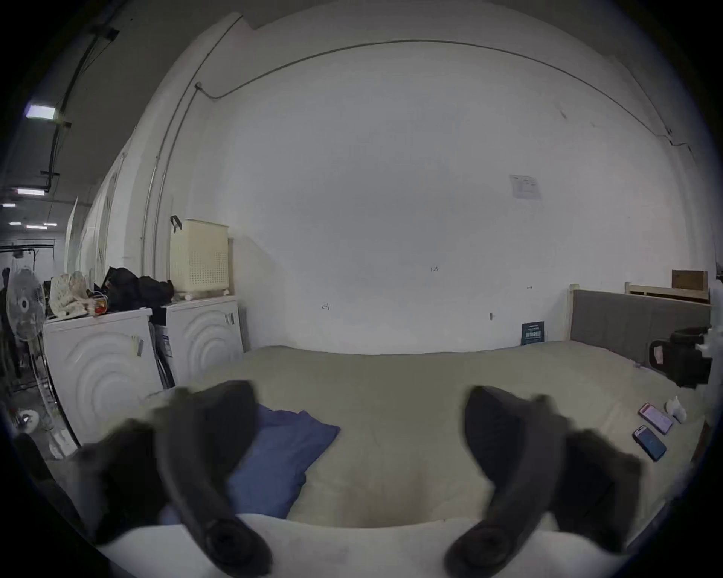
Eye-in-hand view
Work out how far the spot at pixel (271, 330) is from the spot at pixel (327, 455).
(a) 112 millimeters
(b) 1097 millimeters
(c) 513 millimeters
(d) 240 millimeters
b
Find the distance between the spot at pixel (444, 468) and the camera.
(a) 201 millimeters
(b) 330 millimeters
b
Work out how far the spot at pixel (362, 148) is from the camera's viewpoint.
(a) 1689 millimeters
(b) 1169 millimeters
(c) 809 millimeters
b
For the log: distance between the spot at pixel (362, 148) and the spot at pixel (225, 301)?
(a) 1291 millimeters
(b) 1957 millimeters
a
